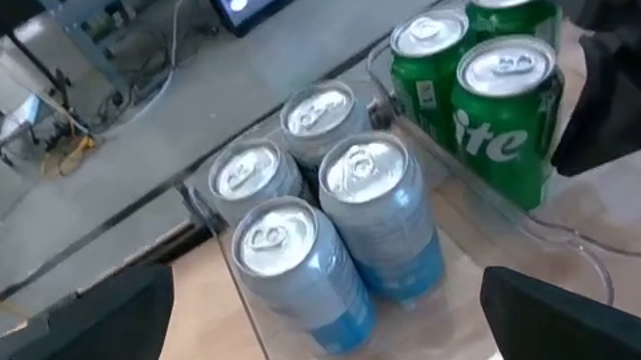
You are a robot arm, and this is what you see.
If the photo were cut vertically halfway between the green soda can at (511, 10) and the silver-topped can at (373, 192), would the green soda can at (511, 10) be on the right or left piece? Answer: Right.
In standard image coordinates, where y grows downward, which of the green soda can at (511, 10) or the silver-topped can at (373, 192) has the smaller y value? Answer: The green soda can.
Does a tool sliding straight from the silver-topped can at (373, 192) to the green soda can at (511, 10) move toward the image's right edge? Answer: Yes.
